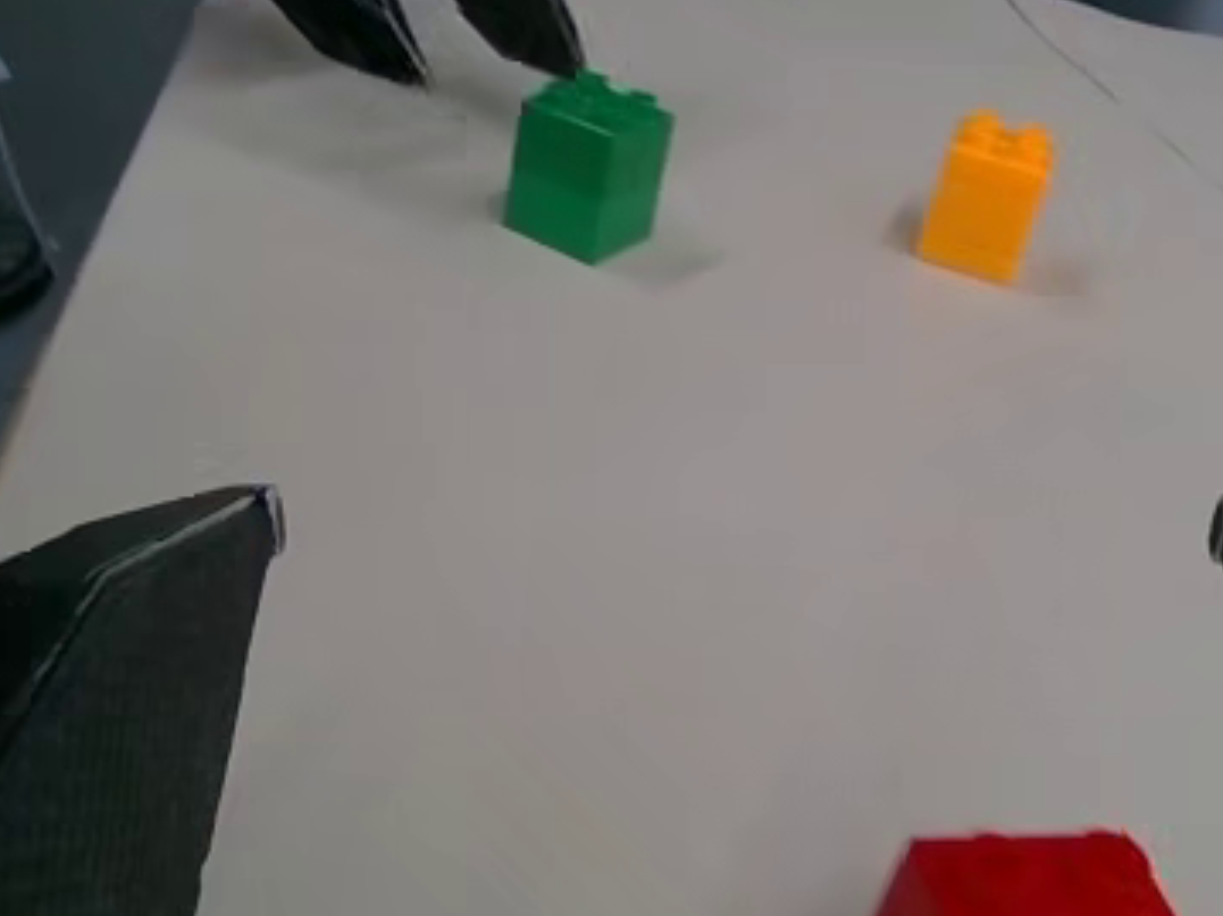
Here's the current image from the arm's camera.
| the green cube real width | 38 mm. |
